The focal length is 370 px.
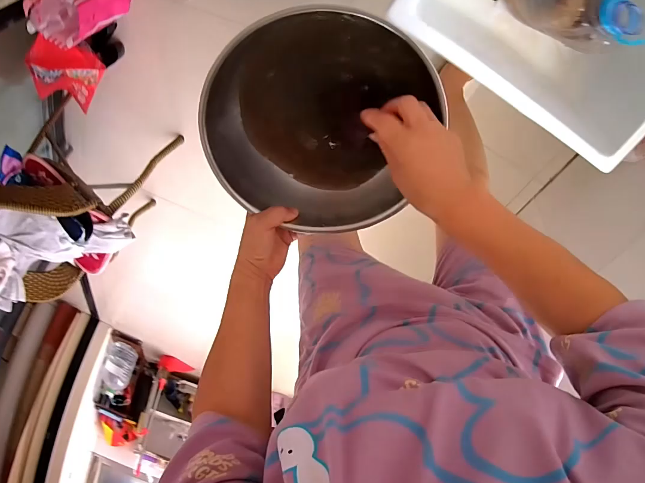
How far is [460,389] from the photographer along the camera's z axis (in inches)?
8.78

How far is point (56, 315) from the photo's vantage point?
2362 millimetres

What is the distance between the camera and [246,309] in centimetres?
42.5

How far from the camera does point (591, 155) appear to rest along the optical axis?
1.578 feet

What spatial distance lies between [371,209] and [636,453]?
423 millimetres

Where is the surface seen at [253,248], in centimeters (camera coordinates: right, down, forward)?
(-8.7, 0.9, 45.5)

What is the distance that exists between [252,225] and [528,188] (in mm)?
1024

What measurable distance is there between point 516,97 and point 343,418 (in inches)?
19.08

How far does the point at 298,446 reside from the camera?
0.199m

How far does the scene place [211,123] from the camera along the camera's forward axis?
41.7 centimetres

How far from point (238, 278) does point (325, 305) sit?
0.157m

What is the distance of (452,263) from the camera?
551mm

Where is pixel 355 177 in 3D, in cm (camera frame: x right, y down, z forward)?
(4.4, -8.7, 49.4)

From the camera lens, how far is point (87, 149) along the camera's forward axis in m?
1.111

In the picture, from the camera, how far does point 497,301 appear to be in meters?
0.475

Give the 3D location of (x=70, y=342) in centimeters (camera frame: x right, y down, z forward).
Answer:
(-181.7, 71.4, 209.0)

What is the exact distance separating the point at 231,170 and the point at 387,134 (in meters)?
0.208
